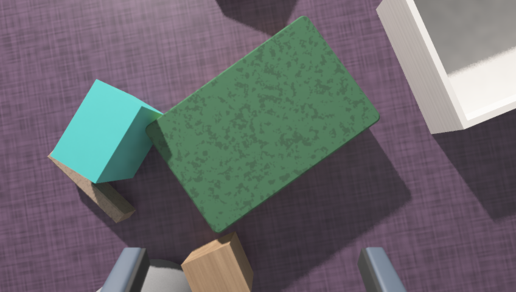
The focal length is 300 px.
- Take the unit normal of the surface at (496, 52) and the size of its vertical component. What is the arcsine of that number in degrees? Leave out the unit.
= 90
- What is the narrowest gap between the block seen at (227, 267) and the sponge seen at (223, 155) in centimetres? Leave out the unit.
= 0.7
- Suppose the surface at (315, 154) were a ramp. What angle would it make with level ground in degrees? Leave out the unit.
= 0
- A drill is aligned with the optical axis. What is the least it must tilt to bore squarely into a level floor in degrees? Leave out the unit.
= 3
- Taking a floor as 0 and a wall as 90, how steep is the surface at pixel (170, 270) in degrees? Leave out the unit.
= 90
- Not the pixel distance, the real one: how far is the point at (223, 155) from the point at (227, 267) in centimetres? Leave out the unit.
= 6.2
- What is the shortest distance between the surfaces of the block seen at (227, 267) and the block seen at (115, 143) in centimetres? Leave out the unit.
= 6.2
